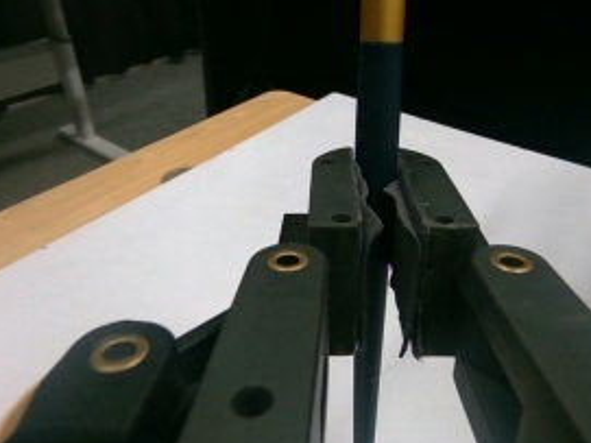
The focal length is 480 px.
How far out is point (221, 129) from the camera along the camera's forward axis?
577 mm

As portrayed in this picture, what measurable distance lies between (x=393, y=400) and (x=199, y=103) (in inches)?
84.13

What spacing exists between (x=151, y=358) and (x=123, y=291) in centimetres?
29.4

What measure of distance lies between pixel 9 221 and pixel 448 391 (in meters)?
0.379

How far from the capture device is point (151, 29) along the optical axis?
2.414 m

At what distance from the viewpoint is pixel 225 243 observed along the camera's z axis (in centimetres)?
37.8

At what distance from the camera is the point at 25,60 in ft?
5.297

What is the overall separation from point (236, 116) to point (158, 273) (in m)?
0.311

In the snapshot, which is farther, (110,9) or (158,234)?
(110,9)

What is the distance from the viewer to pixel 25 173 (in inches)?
68.20

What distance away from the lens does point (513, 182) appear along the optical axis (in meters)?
0.455

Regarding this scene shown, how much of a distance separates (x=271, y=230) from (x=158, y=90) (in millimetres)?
2179

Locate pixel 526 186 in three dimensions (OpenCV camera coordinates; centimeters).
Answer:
(23.0, -3.5, 45.1)

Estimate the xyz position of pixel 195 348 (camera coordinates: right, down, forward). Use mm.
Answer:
(-15, 19, 74)

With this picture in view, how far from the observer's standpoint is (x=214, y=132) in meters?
0.569

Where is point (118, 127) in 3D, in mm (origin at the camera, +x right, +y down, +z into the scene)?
(-722, -388, 2016)

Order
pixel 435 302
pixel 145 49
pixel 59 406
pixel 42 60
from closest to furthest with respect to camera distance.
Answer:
1. pixel 59 406
2. pixel 435 302
3. pixel 42 60
4. pixel 145 49

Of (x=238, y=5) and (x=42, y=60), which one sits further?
(x=42, y=60)

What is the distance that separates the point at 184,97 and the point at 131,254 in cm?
207.9

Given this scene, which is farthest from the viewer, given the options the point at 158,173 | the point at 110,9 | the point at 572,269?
the point at 110,9

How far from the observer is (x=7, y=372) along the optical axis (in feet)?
0.935

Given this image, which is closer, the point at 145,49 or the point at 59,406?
the point at 59,406

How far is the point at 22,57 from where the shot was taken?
1.608 m
